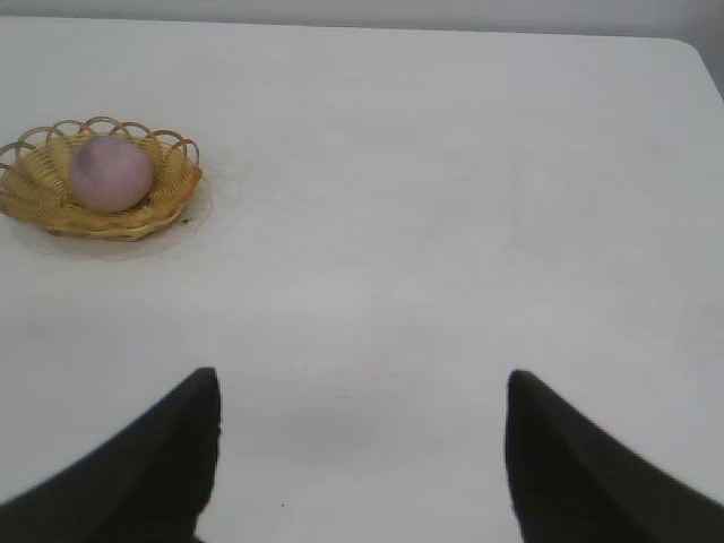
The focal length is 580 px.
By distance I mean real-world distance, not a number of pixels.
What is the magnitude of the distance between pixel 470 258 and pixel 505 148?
0.14 meters

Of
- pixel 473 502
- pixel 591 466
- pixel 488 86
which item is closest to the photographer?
pixel 591 466

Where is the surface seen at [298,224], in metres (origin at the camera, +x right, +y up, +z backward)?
(-0.056, 0.029, -0.477)

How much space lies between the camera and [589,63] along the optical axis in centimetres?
62.6

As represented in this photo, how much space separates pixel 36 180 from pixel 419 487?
1.323 ft

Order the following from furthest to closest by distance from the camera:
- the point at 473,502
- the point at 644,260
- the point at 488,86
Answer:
the point at 488,86 > the point at 644,260 > the point at 473,502

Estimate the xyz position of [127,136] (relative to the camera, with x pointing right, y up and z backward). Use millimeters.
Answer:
(-213, 110, -522)

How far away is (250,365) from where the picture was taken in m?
0.39

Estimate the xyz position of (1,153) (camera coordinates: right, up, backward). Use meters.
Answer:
(-0.301, 0.088, -0.485)

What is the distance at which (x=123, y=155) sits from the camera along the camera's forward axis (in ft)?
1.53

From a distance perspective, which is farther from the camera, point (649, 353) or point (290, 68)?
point (290, 68)

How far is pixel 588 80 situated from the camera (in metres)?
0.60

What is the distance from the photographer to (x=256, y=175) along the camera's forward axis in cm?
51.7

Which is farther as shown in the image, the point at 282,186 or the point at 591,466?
the point at 282,186

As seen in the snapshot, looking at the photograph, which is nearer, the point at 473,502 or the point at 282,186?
the point at 473,502

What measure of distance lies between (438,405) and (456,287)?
97 mm

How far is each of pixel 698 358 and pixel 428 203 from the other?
0.23 metres

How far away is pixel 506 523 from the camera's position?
1.049 feet

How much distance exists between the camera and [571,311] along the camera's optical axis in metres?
0.41

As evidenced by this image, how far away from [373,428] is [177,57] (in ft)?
1.61

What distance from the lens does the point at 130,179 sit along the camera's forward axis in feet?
1.53

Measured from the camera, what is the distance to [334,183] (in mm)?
508

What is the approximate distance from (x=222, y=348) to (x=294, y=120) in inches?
10.40
